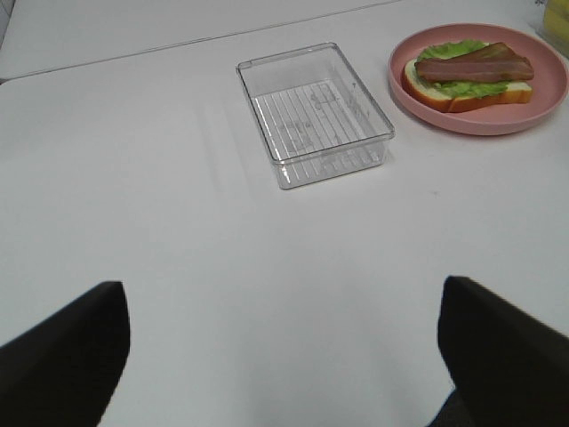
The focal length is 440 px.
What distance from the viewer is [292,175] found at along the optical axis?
18.29 inches

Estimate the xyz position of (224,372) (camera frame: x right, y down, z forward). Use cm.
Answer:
(-4.7, 14.2, 35.1)

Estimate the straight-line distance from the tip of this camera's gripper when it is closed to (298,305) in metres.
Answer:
0.272

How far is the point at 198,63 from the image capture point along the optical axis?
64.6 cm

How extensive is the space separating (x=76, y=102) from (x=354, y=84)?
0.374 metres

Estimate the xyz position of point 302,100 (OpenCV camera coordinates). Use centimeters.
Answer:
(2.6, -12.4, 57.6)

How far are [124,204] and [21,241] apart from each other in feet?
0.346

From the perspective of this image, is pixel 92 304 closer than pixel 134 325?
Yes

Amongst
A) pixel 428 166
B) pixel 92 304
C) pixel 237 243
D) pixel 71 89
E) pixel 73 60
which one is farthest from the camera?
pixel 73 60

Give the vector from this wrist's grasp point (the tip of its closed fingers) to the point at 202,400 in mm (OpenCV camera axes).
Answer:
(-62, 126, 218)

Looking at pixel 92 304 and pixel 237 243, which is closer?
pixel 92 304

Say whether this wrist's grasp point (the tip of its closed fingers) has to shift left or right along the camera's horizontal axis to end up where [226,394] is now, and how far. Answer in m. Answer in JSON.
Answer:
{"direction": "left", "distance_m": 0.044}

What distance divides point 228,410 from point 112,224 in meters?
0.227

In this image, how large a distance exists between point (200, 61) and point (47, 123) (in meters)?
0.224

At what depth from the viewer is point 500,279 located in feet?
1.278

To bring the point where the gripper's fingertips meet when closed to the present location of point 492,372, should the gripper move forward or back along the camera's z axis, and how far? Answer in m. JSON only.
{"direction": "back", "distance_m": 0.024}

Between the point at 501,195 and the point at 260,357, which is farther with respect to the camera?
the point at 501,195

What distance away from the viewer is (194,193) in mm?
480

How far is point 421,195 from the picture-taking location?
45.8cm

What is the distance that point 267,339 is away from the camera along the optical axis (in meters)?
0.366

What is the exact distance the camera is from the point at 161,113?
0.576 m

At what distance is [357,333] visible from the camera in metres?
0.365

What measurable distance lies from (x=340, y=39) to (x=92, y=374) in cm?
64.2

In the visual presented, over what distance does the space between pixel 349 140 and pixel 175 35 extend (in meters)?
0.363

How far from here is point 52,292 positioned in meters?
0.410

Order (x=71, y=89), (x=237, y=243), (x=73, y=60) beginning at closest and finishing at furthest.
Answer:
(x=237, y=243), (x=71, y=89), (x=73, y=60)

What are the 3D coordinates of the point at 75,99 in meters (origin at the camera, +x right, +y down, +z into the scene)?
(-0.286, -0.131, 0.608)
